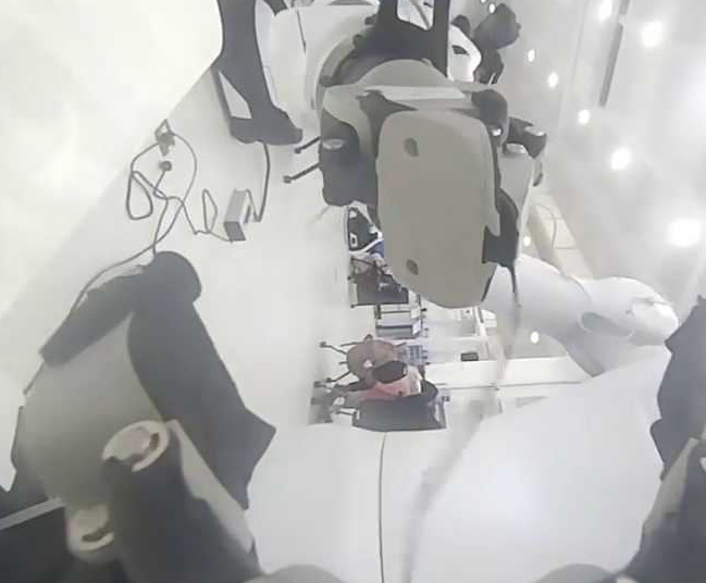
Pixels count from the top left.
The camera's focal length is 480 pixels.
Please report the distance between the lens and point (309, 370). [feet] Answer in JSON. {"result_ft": 13.3}
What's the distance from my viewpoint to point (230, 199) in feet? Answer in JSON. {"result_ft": 8.7}
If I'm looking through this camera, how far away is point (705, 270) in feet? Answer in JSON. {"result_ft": 12.1}
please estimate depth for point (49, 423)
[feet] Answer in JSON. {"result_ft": 0.3}
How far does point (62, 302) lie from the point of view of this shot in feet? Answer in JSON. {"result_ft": 4.9}
